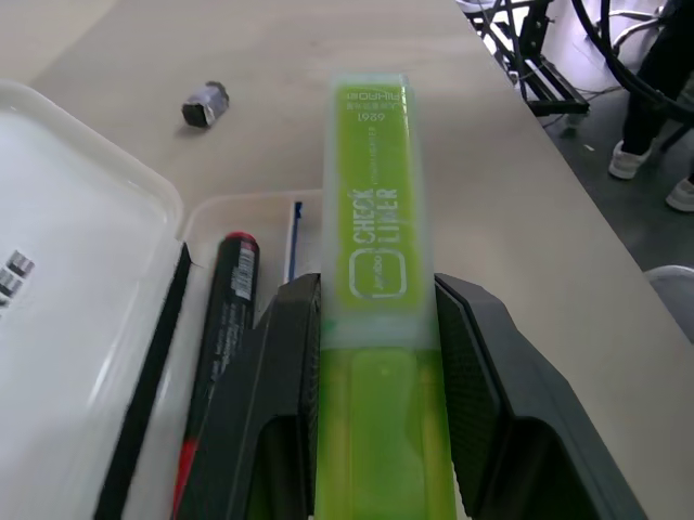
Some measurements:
Which object lies further away from the lens, the point at [489, 337] or the point at [207, 268]? Reply in plain English.
=> Probably the point at [207, 268].
What's the depth of the point at [675, 278] in this frame? I need it in millimetres. Reply in plain English.
=> Looks like 181 millimeters.
Check: the point at [184, 378] nearer than 300 millimeters to camera? Reply YES or NO.
=> YES
Estimate the real-world distance between the point at [184, 378] and the point at [373, 135]. I need it in millimetres. Reply in plain English.
=> 108 millimeters
how far away is the point at [373, 135] from the camera in this shot
I need it in millimetres. Reply in plain English.
=> 108 millimeters.
How far back from the lens is the point at [214, 322]? I need it in millimetres. Reply in plain English.
=> About 158 millimeters.
